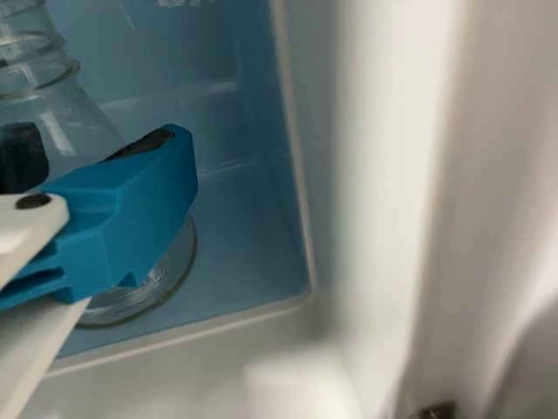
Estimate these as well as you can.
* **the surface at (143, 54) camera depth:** 23 cm.
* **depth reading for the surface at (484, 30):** 4 cm.
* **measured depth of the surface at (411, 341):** 8 cm.
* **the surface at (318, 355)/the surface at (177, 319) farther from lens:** The surface at (177, 319).
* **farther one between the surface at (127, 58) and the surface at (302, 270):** The surface at (127, 58).
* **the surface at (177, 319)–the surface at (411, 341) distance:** 13 cm.
